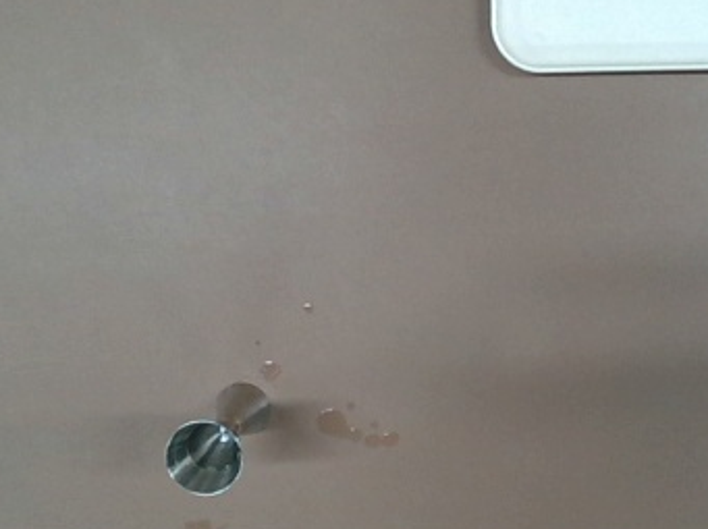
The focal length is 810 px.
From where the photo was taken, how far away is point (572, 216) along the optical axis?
1.879 feet

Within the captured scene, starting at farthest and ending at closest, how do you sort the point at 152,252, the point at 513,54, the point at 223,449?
1. the point at 152,252
2. the point at 513,54
3. the point at 223,449

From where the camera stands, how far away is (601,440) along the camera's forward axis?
0.583 meters

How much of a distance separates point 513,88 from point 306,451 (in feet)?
1.002

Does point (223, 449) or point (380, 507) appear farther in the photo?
point (380, 507)

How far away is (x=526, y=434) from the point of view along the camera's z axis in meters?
0.587

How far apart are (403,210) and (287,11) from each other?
0.162 metres

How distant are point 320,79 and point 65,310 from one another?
0.830 feet

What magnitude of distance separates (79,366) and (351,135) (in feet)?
0.868

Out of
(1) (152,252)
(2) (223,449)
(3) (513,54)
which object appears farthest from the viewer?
(1) (152,252)

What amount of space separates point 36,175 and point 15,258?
0.207ft

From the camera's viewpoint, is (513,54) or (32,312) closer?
(513,54)

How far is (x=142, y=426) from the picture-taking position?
2.000 ft

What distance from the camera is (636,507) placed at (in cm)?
58.5

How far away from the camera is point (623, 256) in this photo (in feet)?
1.877

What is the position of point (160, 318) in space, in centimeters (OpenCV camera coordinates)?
(-14.2, 4.0, 60.2)

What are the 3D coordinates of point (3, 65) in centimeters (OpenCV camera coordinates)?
(-25.0, -14.2, 59.7)

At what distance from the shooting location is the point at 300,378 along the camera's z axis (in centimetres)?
59.8

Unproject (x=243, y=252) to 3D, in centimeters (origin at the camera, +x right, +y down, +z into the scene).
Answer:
(-7.9, -0.9, 59.4)

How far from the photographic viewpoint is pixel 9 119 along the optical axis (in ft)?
1.967

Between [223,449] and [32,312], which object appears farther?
[32,312]

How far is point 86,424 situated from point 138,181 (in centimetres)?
18.7

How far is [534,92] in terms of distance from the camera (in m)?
0.568
